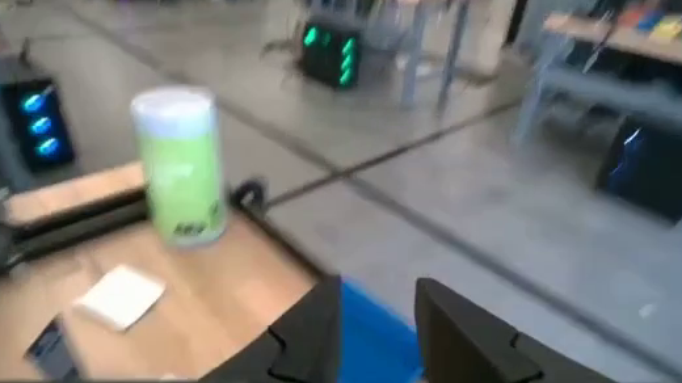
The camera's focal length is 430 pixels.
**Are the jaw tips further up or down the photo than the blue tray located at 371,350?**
up

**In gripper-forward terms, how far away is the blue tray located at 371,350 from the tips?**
33.9 centimetres

